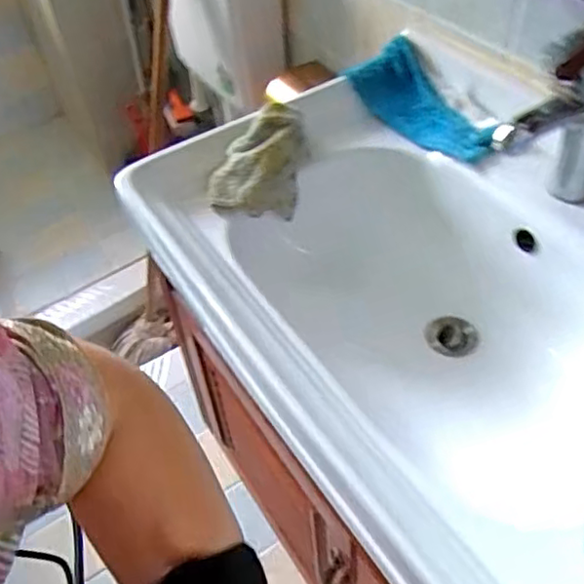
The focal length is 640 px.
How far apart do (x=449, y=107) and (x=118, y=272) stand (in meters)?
1.15

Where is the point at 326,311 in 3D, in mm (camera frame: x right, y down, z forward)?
(42, 23, 803)

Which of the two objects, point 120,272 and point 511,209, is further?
point 120,272

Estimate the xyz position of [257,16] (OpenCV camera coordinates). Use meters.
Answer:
(-0.071, -0.569, 1.265)

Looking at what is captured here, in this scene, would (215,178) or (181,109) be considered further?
(181,109)

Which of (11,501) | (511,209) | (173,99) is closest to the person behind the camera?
(11,501)

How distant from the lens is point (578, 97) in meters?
0.57

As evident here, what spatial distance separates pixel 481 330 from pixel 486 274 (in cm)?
6.6

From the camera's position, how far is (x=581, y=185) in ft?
2.25

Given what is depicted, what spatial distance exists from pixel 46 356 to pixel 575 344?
594mm

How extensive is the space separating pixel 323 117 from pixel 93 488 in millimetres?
629

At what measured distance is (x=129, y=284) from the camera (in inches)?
68.21

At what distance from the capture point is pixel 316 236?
0.79 m

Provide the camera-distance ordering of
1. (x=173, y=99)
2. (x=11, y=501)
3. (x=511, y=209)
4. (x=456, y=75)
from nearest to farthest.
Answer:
(x=11, y=501), (x=511, y=209), (x=456, y=75), (x=173, y=99)

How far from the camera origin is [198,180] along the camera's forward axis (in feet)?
2.50

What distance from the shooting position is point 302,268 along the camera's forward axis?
799mm

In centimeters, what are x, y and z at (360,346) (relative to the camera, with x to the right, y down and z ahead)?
(8.4, 6.6, 80.0)

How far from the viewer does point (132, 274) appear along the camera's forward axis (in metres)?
1.72

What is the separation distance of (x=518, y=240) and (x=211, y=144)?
38.3 cm

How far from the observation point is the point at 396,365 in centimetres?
78.9

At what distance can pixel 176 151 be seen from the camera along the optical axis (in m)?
0.78

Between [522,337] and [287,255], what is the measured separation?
29.3 cm

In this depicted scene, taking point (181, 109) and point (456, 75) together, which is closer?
point (456, 75)
